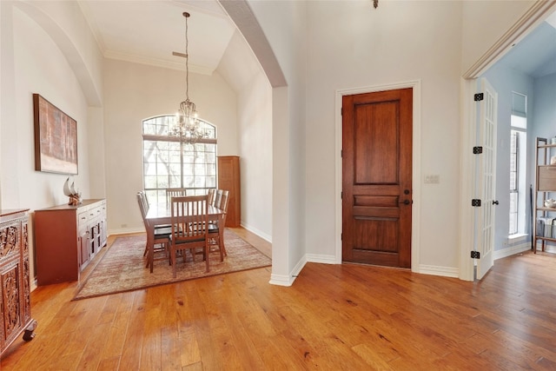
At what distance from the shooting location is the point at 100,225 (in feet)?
13.3

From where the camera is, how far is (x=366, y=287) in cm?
269

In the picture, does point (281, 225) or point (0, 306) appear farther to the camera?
point (281, 225)

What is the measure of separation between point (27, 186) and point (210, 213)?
200 centimetres

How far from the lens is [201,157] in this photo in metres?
6.50

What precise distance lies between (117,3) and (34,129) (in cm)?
246

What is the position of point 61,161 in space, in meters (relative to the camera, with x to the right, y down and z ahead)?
(-3.12, -0.35, 3.58)

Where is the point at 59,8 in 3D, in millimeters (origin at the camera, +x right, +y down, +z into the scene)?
(-2770, -2247, 3152)

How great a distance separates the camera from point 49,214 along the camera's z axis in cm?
286

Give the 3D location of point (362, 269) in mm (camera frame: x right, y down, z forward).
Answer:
(1089, 1084, 3197)

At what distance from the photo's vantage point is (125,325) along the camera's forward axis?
2027mm

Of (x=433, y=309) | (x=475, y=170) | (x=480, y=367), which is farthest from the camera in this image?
(x=475, y=170)

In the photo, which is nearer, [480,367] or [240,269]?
[480,367]

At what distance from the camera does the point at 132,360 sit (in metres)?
1.63

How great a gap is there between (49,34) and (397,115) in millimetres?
4691

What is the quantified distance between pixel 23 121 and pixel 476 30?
4.89 metres

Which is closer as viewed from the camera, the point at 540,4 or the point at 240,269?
the point at 540,4

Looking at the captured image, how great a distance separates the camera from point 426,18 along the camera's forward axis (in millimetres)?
2957

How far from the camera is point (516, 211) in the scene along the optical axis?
420cm

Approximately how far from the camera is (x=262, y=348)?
1729mm

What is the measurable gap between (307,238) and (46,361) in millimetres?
2783

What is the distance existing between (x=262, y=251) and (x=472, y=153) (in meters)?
3.11

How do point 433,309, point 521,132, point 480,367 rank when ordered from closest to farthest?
point 480,367 → point 433,309 → point 521,132
